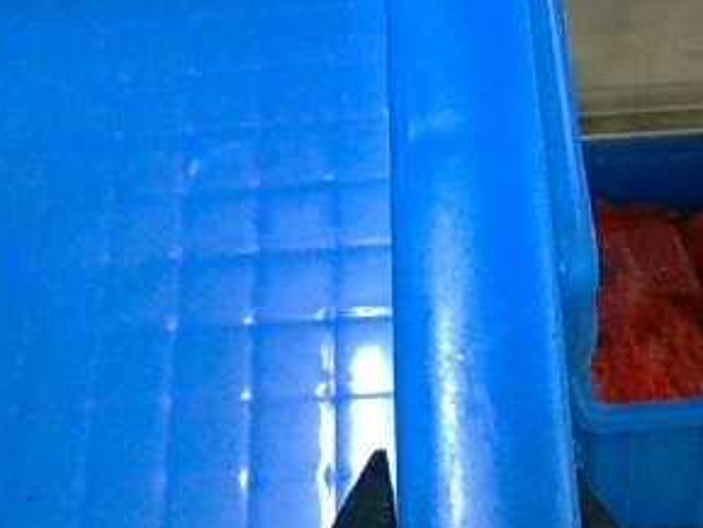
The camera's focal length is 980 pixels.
deeper of point (495, 439) and point (667, 487): Point (667, 487)
point (261, 220) distance from point (251, 276): 1.7 cm
point (115, 281) depth: 26.8 cm
range to point (261, 220): 27.2 cm
3D distance between point (115, 281) and point (79, 139): 4.8 cm
depth at point (251, 276): 26.6 cm
point (242, 341) distance to camera: 25.8 cm
